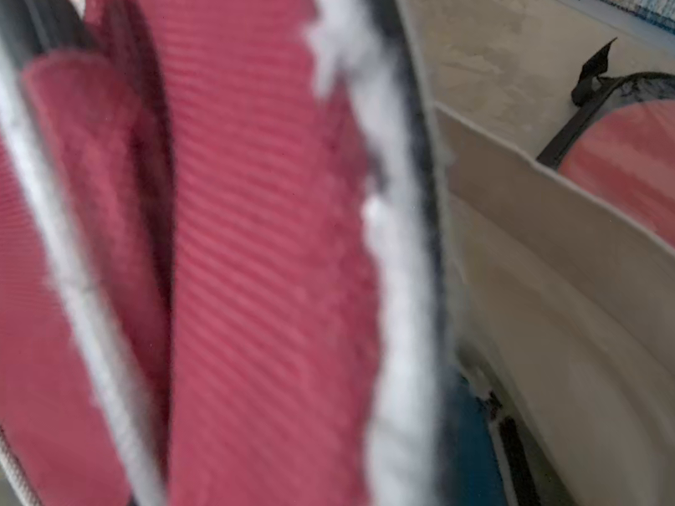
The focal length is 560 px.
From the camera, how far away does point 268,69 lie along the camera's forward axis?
5.6 centimetres

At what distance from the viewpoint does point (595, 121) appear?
1.507 ft

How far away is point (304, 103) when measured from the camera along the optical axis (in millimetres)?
54

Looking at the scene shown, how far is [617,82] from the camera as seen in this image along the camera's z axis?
46.4 centimetres

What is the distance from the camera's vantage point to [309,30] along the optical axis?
0.052m

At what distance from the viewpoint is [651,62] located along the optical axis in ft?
1.707

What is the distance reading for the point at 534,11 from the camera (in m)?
0.556

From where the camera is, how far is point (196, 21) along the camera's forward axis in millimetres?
62
